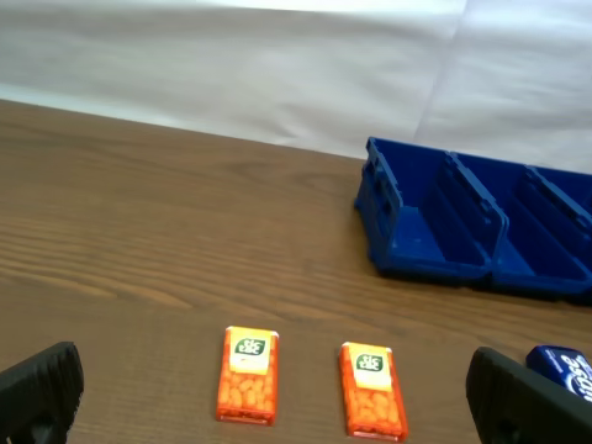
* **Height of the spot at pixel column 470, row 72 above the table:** 5.9 inches
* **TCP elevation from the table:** 6.2 inches
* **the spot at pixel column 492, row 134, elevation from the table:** 3.0 inches
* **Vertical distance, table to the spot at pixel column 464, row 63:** 6.3 inches
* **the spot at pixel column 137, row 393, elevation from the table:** 0.0 inches
